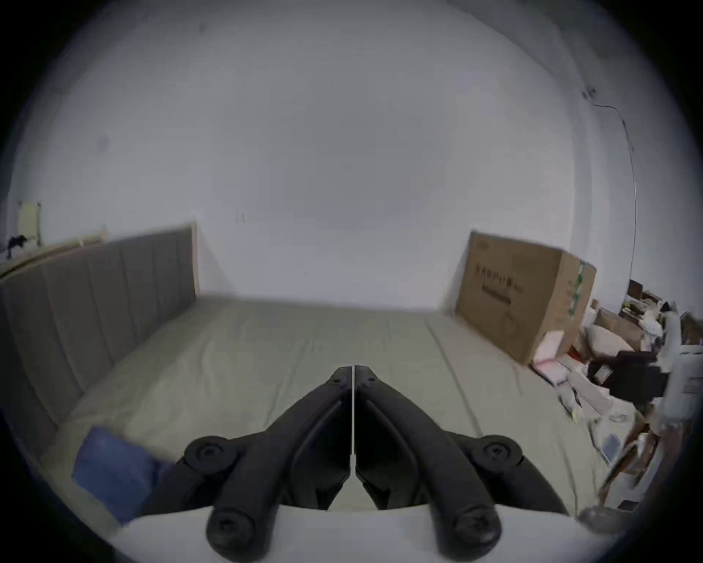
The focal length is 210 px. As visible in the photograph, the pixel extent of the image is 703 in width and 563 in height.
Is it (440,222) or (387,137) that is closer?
(387,137)

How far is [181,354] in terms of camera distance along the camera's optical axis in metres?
0.501

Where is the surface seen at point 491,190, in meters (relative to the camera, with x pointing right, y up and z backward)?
(0.859, 0.564, -1.013)

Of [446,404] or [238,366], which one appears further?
[238,366]

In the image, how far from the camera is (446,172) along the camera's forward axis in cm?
96.2

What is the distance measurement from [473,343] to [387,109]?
1228 mm

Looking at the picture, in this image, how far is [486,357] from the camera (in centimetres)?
70.4

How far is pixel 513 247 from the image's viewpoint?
2.536 ft

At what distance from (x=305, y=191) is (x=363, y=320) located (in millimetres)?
672

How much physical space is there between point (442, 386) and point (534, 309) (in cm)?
52.4

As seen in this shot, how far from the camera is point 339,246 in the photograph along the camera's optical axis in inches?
39.76

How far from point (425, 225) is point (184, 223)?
4.263 ft

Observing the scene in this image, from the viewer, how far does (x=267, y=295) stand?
102.6cm

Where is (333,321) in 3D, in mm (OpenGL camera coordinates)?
(-81, -175, -918)

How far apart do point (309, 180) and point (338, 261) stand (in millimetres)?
421

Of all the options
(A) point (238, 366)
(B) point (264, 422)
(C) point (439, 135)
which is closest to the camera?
(B) point (264, 422)

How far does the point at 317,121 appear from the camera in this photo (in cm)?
81.2

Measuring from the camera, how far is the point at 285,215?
932mm

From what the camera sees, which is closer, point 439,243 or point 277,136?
point 277,136

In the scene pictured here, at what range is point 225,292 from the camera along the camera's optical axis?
98.8 cm

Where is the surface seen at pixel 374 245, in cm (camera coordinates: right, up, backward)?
(11.3, 18.6, -103.0)

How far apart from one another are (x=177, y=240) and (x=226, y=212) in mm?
282

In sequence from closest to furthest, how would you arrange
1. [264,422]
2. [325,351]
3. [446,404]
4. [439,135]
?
[264,422] → [446,404] → [325,351] → [439,135]
